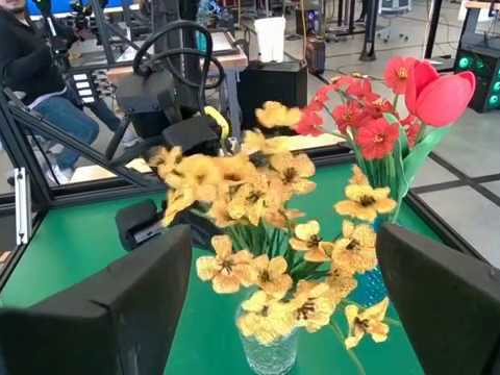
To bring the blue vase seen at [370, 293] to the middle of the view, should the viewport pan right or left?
right
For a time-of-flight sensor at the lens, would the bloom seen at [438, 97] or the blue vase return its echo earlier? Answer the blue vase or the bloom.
the bloom
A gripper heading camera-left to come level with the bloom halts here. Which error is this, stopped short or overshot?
overshot
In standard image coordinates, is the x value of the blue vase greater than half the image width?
yes
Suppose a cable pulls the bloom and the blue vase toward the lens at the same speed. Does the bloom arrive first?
yes
